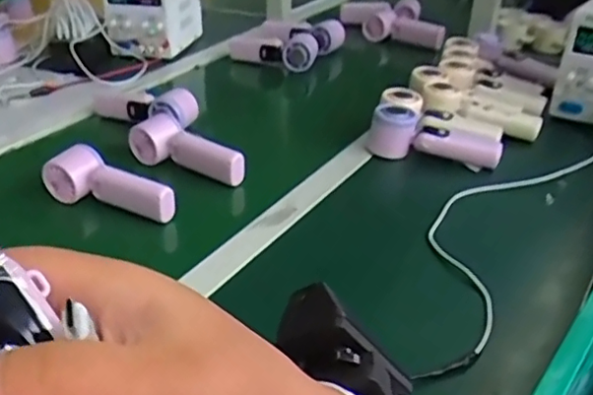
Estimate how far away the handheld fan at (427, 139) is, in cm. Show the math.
Edges: (369, 129), (502, 152)
True span: about 18.2 cm
Span in the image = sqrt((502 - 369)^2 + (152 - 129)^2) = 135 px
Focal length: about 620 px
Depth = focal length * true span / span in the image = 620 * 18.2 / 135 = 83.6 cm
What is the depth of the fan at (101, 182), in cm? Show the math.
Edges: (41, 168), (174, 196)
True span: about 15.8 cm
Span in the image = sqrt((174 - 41)^2 + (196 - 168)^2) = 136 px
Depth = focal length * true span / span in the image = 620 * 15.8 / 136 = 72.0 cm
